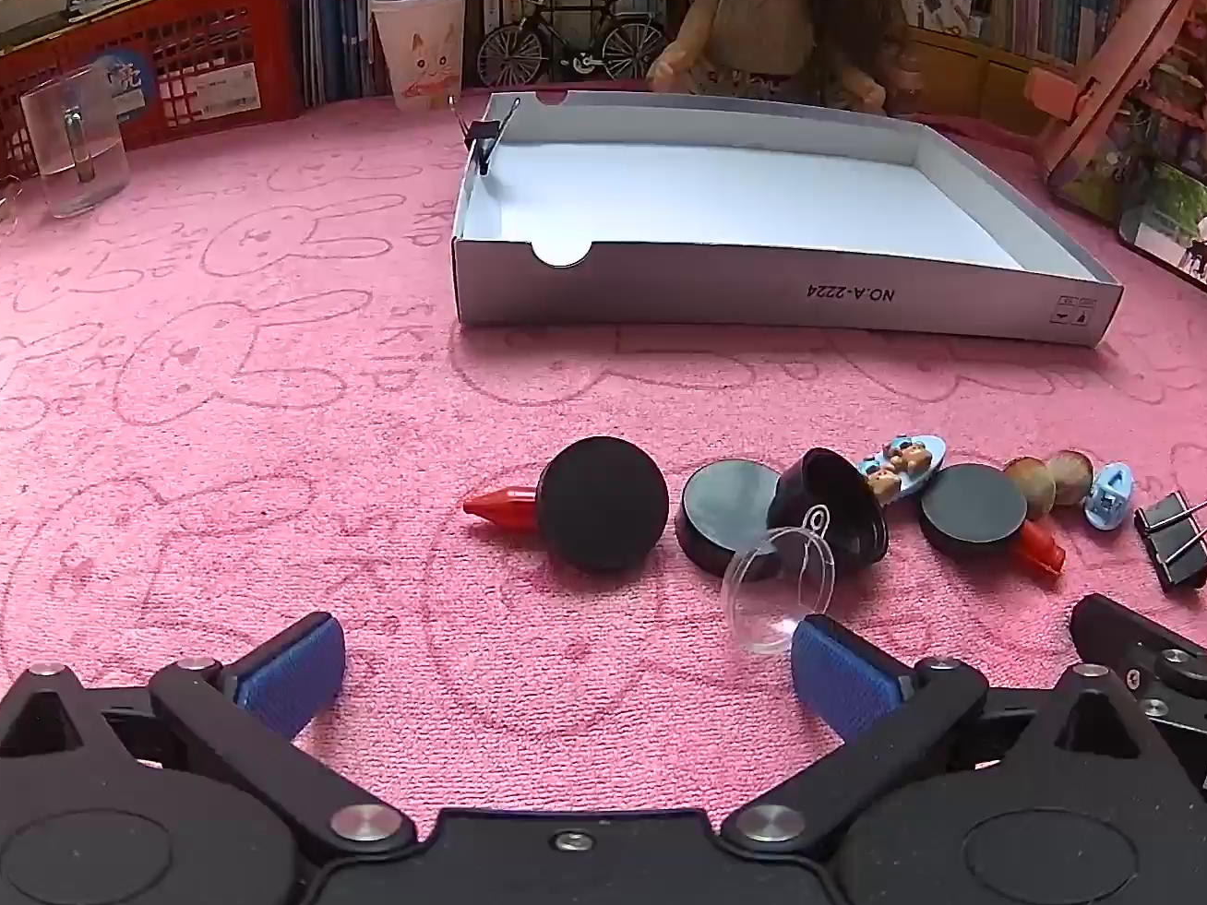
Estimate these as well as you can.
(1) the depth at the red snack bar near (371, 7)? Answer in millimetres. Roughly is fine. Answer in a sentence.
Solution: I can't find the red snack bar in this picture.
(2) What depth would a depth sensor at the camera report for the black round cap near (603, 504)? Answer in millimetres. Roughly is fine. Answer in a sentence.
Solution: The depth is 169mm.
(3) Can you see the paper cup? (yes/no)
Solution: yes
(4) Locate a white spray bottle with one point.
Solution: I don't see the white spray bottle anywhere in the frame.
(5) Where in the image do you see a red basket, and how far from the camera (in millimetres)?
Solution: (144, 70), 458mm
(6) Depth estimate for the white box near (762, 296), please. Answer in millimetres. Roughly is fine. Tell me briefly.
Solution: Around 243mm.
